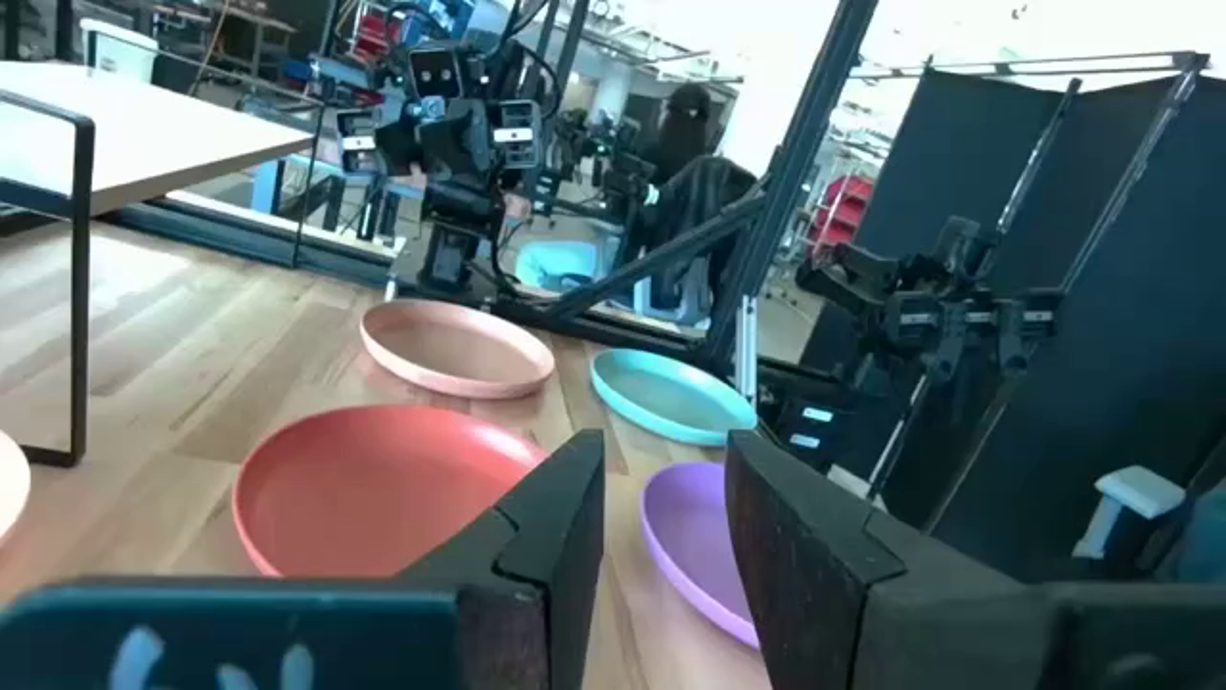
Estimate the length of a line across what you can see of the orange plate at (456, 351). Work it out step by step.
Physical size: about 18.3 cm
Edge pixels: (362, 327), (548, 373)
Size in the image = sqrt((548 - 362)^2 + (373 - 327)^2) = 192 px
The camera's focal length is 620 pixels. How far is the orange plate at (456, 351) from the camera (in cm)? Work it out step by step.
Distance from the camera = focal length * physical size / size in the image = 620 * 18.3 / 192 = 59.1 cm
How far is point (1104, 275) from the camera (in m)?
1.626
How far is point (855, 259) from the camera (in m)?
0.898
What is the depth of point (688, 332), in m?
0.889
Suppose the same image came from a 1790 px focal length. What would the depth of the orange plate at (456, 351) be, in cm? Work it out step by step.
Distance from the camera = focal length * physical size / size in the image = 1790 * 18.3 / 192 = 170.6 cm
